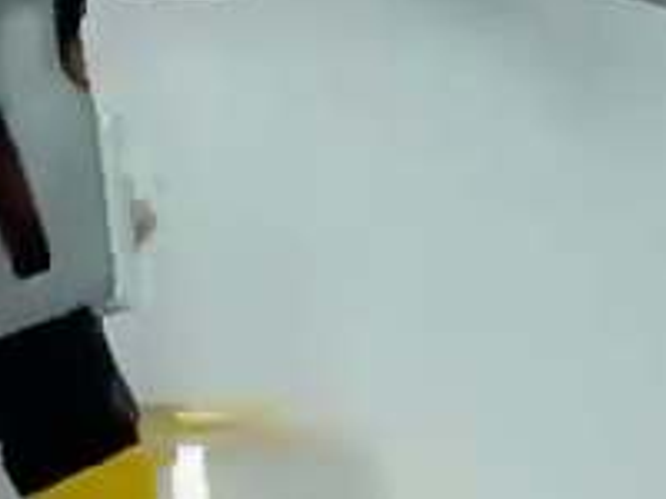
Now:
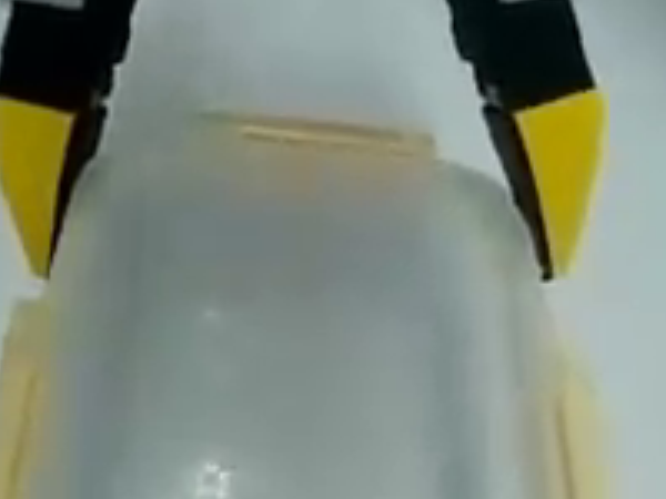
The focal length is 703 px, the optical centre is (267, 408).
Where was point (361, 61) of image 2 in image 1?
[209, 72]
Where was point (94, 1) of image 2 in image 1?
moved
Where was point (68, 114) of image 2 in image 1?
moved
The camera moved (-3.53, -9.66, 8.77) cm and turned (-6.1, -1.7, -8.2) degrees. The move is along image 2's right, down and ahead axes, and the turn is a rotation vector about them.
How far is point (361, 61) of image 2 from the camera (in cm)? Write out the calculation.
In image 1: (209, 72)
Lens distortion: too large to triangulate
Estimated depth ≈ 30.0 cm
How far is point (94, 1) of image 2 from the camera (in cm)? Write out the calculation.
In image 1: it moved, so can't triangulate
Estimated depth ≈ 12.6 cm
